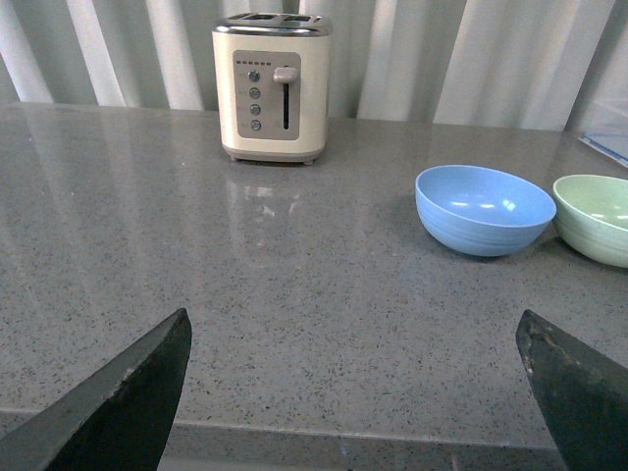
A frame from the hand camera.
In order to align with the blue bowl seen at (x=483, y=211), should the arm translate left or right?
Right.
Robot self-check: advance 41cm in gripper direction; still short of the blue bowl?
No.
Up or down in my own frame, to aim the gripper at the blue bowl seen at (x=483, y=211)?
Down.
